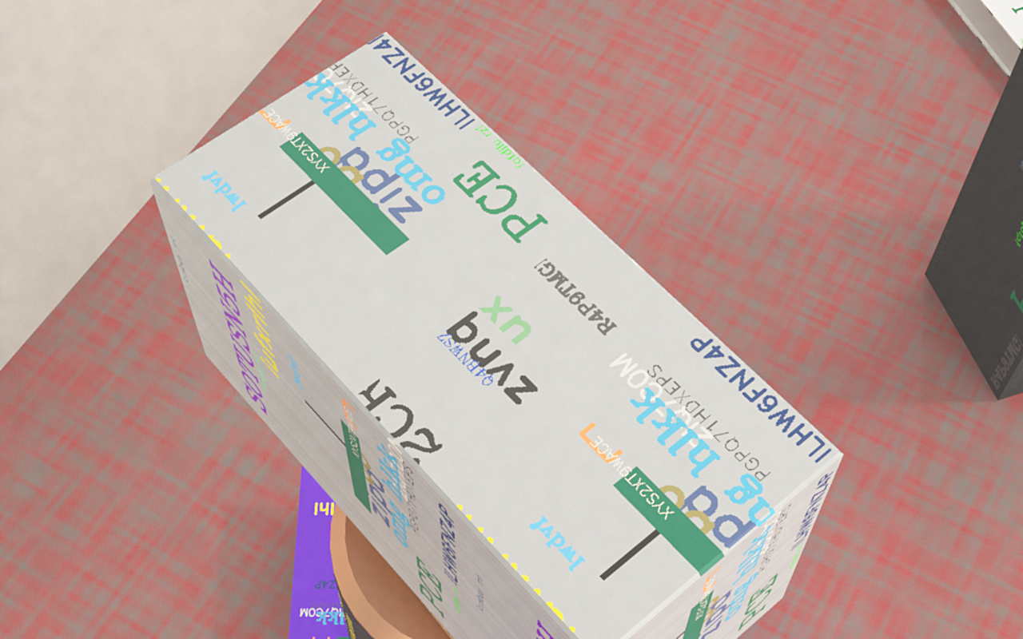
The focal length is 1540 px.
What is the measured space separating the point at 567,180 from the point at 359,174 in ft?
1.302

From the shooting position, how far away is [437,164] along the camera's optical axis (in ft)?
1.039

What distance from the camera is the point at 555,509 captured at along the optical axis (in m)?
0.276

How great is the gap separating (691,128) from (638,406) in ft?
1.483

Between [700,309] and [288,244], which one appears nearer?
[288,244]

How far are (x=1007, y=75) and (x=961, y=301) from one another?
0.148 m

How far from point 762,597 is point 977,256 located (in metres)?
0.343

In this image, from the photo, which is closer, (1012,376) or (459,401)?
(459,401)

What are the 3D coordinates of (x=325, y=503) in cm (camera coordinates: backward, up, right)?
(-58.6, -7.0, -7.1)

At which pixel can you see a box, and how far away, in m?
(486, 370), 0.291 m

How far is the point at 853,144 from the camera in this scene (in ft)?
2.357

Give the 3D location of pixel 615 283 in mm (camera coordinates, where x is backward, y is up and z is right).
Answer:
(-302, 7, 20)

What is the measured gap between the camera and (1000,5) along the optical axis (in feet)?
2.418

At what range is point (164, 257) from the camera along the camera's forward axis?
683mm

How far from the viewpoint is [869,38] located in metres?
0.753

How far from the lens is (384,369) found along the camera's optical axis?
0.956ft

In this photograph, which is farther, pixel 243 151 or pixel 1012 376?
pixel 1012 376

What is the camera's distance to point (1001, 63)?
744 millimetres
